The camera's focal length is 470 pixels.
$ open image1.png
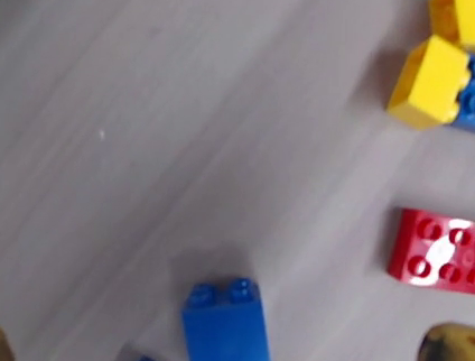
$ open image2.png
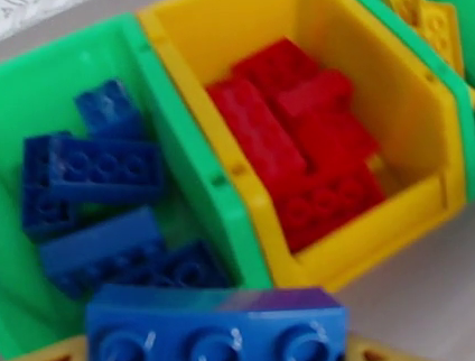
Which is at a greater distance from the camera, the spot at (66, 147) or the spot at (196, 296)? spot at (66, 147)
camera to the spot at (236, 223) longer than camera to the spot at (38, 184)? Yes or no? No
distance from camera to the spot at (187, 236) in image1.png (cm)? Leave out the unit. 20.7
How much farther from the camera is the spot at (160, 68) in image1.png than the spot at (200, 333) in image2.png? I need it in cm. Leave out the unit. 12.9
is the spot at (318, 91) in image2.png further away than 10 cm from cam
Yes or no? Yes
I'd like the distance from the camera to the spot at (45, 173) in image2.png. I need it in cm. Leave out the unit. 25.8
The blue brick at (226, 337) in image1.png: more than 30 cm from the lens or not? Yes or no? No
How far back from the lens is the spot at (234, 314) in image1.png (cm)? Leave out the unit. 17.6
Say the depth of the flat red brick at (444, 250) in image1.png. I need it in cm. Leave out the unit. 18.8
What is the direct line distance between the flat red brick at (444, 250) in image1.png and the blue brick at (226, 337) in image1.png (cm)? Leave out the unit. 9.9
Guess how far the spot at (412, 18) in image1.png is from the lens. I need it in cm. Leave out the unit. 20.6
